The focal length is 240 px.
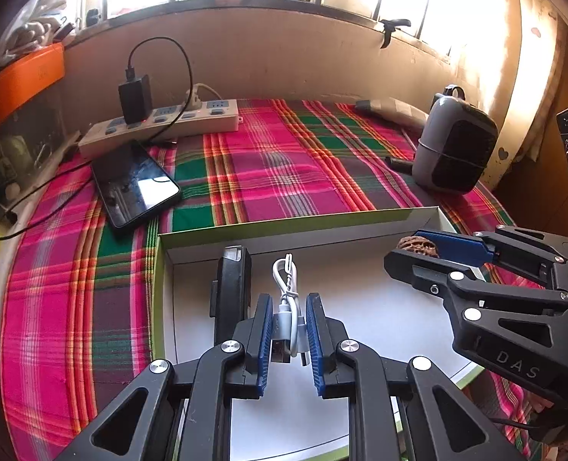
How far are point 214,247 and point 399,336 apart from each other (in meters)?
0.149

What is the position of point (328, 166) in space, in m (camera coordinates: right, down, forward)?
(0.053, -0.077, 0.272)

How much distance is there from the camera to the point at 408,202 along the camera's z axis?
0.250m

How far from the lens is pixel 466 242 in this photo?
114mm

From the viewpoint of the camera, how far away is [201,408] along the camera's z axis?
4.7cm

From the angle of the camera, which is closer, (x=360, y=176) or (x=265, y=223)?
(x=265, y=223)

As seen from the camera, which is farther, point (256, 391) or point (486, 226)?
point (486, 226)

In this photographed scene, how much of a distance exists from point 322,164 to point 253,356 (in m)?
0.242

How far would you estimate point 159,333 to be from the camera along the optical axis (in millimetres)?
106

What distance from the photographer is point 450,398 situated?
4.3 cm

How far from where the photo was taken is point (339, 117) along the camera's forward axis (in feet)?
1.299

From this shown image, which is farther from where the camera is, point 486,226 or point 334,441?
point 486,226

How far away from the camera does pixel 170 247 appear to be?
5.79 inches

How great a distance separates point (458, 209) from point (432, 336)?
20.3 centimetres

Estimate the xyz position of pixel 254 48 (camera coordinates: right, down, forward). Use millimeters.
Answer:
(-58, -352, 352)

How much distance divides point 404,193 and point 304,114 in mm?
225

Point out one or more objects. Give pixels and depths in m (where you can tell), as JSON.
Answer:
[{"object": "coiled white USB cable", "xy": [287, 306]}, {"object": "white tray", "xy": [396, 317], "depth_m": 0.154}]

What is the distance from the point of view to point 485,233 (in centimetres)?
11.4
